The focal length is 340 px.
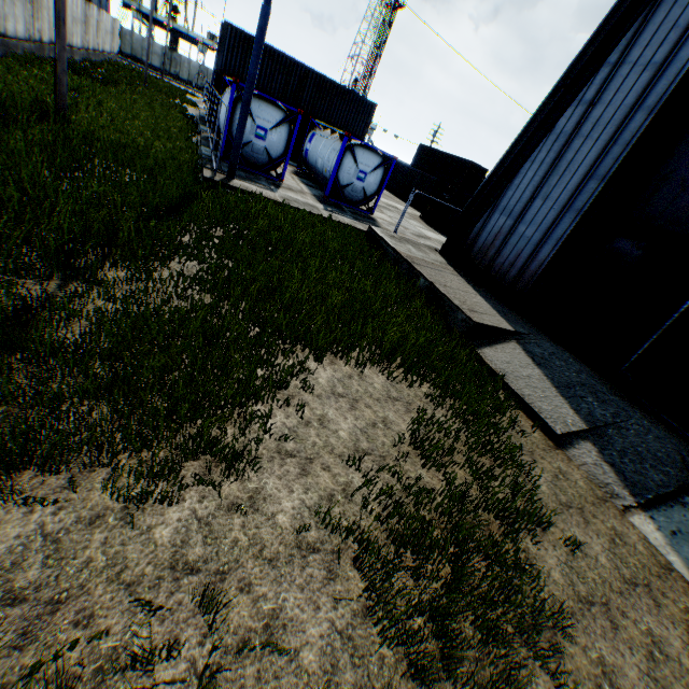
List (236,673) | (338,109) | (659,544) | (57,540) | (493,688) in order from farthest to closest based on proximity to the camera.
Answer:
(338,109)
(659,544)
(493,688)
(57,540)
(236,673)

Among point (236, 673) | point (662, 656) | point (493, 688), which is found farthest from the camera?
point (662, 656)

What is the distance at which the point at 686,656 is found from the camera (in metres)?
3.65

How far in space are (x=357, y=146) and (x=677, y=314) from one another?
47.3 ft

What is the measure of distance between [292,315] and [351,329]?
1051 mm

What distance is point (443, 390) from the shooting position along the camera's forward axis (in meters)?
6.07

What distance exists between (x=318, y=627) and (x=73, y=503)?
6.85 ft

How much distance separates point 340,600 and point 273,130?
1701 cm

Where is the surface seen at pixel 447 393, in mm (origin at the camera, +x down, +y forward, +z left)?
(863, 6066, -1810)

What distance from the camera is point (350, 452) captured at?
417cm

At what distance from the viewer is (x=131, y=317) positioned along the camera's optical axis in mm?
4340

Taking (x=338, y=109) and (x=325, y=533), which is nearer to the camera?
(x=325, y=533)

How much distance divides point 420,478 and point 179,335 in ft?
11.5

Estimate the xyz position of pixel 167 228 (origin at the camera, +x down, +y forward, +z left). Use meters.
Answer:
(-2.22, 6.59, 3.39)

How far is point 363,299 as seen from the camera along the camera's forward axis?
7605mm

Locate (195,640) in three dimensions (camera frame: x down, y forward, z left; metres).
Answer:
(1.95, 2.28, 0.98)

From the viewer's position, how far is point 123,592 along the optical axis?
2328 millimetres

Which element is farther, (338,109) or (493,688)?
(338,109)

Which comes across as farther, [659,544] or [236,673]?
[659,544]

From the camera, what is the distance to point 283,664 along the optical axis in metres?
2.34

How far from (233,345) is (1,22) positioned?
2141 centimetres

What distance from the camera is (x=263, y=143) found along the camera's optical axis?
49.8ft

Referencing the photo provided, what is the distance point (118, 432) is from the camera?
3.16 meters
